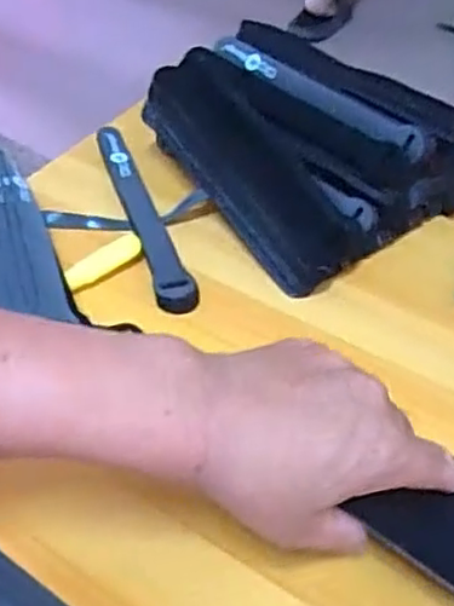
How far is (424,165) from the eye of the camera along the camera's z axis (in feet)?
1.821

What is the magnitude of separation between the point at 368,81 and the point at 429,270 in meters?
0.143

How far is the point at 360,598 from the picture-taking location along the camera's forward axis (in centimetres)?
40.1

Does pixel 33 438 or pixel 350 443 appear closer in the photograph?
pixel 33 438

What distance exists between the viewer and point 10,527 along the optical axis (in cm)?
40.9

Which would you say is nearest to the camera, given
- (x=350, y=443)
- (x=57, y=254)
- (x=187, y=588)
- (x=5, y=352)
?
(x=5, y=352)

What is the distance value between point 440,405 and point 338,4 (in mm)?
1636

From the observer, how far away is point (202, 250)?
1.901 ft

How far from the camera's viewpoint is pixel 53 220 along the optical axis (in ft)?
1.892

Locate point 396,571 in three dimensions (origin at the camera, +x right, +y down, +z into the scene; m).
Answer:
(0.081, 0.129, 0.407)

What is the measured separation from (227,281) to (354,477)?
0.234 meters

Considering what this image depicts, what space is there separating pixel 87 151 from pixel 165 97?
0.088m

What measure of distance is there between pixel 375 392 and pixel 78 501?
0.168 m

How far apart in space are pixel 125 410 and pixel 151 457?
0.025 metres

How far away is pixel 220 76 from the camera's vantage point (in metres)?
0.596

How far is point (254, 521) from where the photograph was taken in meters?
0.356

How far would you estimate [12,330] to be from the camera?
314 mm

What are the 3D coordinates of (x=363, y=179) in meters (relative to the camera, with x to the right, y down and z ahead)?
(0.092, -0.084, 0.547)

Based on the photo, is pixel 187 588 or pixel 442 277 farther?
pixel 442 277

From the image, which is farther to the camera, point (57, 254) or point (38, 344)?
point (57, 254)

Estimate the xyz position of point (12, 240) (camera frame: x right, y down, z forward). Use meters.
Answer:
(-0.145, -0.043, 0.534)

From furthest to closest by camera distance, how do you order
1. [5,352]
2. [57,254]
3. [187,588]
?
[57,254], [187,588], [5,352]

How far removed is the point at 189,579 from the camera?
1.316 ft
